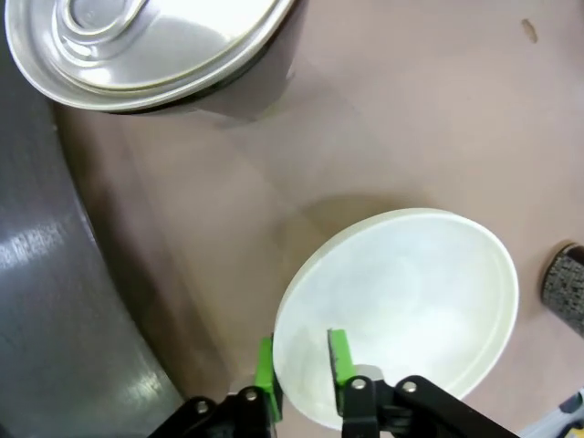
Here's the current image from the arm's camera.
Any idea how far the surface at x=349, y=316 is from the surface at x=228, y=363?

0.082 meters

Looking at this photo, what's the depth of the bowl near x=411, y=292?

0.144 meters

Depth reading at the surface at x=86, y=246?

0.151 meters

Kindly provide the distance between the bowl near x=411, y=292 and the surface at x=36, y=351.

0.240 meters

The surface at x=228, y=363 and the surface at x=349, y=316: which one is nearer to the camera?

the surface at x=349, y=316

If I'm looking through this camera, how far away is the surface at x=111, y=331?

0.165 meters

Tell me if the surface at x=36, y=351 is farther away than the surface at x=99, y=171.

yes

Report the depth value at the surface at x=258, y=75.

0.139 meters

